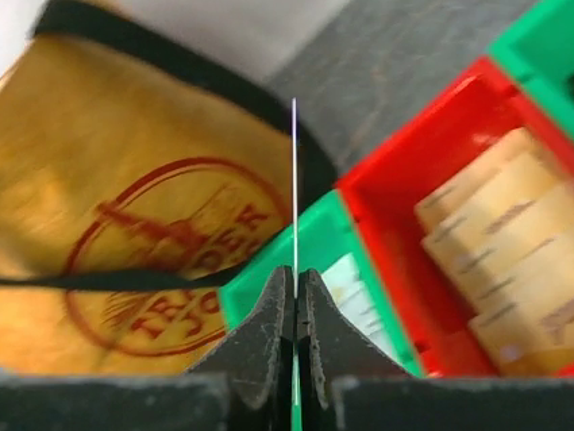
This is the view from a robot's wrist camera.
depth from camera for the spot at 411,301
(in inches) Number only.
11.1
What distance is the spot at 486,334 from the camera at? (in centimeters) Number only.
30.8
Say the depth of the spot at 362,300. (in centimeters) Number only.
36.8
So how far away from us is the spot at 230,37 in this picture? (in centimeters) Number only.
57.0
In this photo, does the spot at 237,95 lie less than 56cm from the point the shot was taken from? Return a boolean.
True
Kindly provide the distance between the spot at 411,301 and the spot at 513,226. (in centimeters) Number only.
8.5
